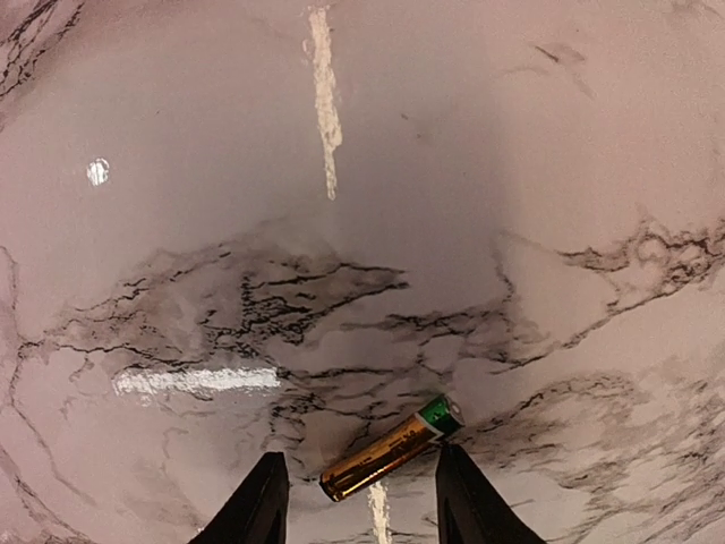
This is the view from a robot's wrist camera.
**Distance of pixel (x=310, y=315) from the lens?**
93 millimeters

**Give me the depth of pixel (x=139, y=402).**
102 millimeters

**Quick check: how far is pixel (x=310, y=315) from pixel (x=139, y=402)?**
63 millimeters

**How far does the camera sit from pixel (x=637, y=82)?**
75 millimeters

